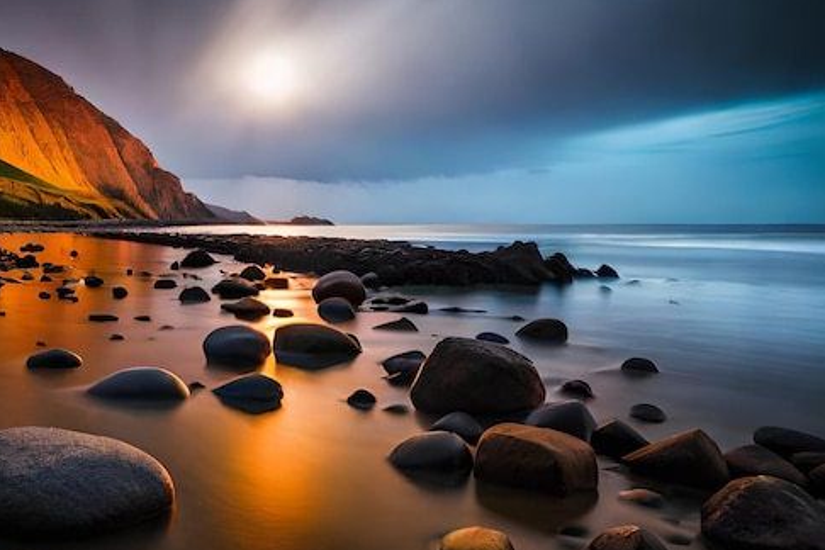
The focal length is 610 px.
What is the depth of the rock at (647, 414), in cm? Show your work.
Endpoints: (629, 412), (666, 417)
Real size: about 32.7 cm
Size in pixels = sqrt((666 - 629)^2 + (417 - 412)^2) = 37 px
Distance from the camera = focal length * real size / size in pixels = 610 * 32.7 / 37 = 539.1 cm
